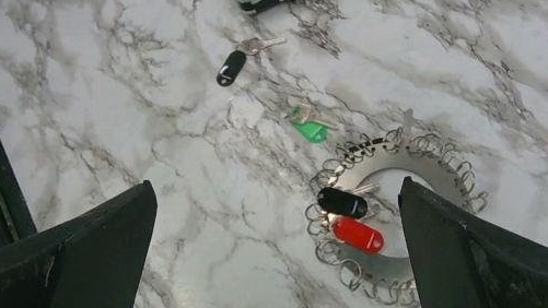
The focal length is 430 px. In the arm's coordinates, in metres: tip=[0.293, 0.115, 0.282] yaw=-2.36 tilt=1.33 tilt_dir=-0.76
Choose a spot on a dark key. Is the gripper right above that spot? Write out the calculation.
Dark key: pixel (337, 201)
Where the gripper would land: (329, 286)
Error right in the picture ~ 0.011 m
Error up in the picture ~ 0.075 m
Picture right, in the arm's axes = (cos(yaw), sin(yaw)) = (cos(-2.36), sin(-2.36)) = (-0.710, -0.704)
Picture up, in the arm's axes = (-sin(yaw), cos(yaw)) = (0.704, -0.710)
Move = error right * picture right + error up * picture up = 0.011 * (-0.710, -0.704) + 0.075 * (0.704, -0.710) = (0.045, -0.061) m
Target = tip + move = (0.293, 0.115) + (0.045, -0.061) = (0.338, 0.054) m
Distance to move = sqrt(0.045**2 + (-0.061)**2) = 0.076 m
Lined up (within 0.02 m)? 0.076 >= 0.02, so no
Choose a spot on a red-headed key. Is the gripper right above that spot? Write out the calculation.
Red-headed key: pixel (363, 237)
Where the gripper would land: (329, 286)
Error right in the picture ~ 0.033 m
Error up in the picture ~ 0.040 m
Picture right, in the arm's axes = (cos(yaw), sin(yaw)) = (cos(-2.36), sin(-2.36)) = (-0.710, -0.704)
Picture up, in the arm's axes = (-sin(yaw), cos(yaw)) = (0.704, -0.710)
Move = error right * picture right + error up * picture up = 0.033 * (-0.710, -0.704) + 0.040 * (0.704, -0.710) = (0.005, -0.052) m
Target = tip + move = (0.293, 0.115) + (0.005, -0.052) = (0.298, 0.063) m
Distance to move = sqrt(0.005**2 + (-0.052)**2) = 0.052 m
Lined up (within 0.02 m)? 0.052 >= 0.02, so no
